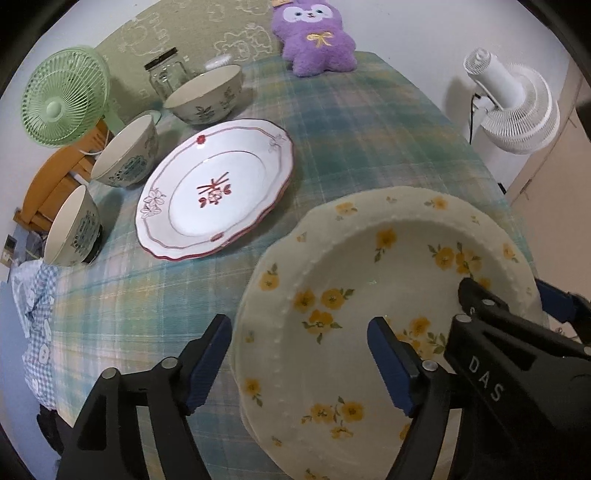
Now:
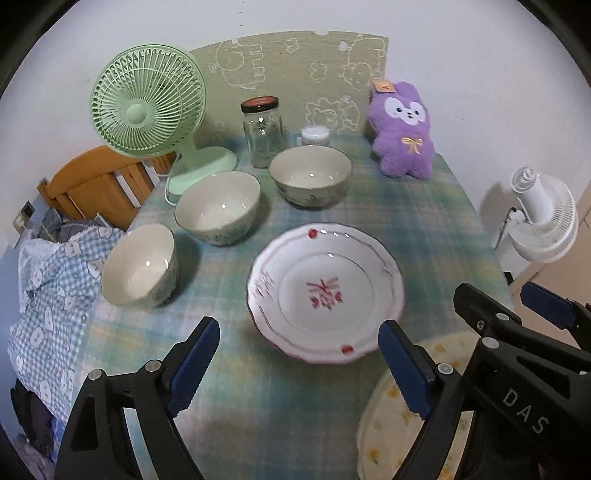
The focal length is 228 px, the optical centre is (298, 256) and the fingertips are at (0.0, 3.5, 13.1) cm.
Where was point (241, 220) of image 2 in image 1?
[132, 151]
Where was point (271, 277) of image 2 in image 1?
[162, 192]
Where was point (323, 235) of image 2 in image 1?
[211, 136]
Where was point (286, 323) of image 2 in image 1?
[171, 229]
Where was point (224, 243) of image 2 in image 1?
[132, 180]
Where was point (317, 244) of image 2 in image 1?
[206, 148]
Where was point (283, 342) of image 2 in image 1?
[158, 246]
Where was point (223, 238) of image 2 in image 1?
[125, 175]
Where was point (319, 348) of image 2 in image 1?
[191, 243]
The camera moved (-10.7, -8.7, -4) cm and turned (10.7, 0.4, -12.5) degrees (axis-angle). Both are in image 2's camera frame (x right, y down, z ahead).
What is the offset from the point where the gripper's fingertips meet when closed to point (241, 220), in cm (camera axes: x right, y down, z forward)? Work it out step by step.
In image 1: (132, 151)
Lens distortion: too large to triangulate
Depth ≈ 26.4 cm
Right of the camera ≈ -6.8 cm
Down from the camera ≈ -4.3 cm
Offset = (right, down, depth) − fingertips = (-6.8, -4.3, 26.4) − (0.0, 3.5, 13.1) = (-6.8, -7.8, 13.3) cm
If I closed now, would that point be between the fingertips? no
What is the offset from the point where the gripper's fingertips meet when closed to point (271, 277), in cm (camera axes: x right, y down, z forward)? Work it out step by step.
In image 1: (162, 192)
Lens distortion: too large to triangulate
Depth ≈ 26.5 cm
Right of the camera = (x − centre x) × depth / focal length = (271 − 298) × 26.5 / 228 = -3.1 cm
Down from the camera = (y − centre y) × depth / focal length = (277 − 256) × 26.5 / 228 = 2.4 cm
Offset = (right, down, depth) − fingertips = (-3.1, 2.4, 26.5) − (0.0, 3.5, 13.1) = (-3.1, -1.1, 13.4) cm
If I closed now, would that point be between the fingertips? no
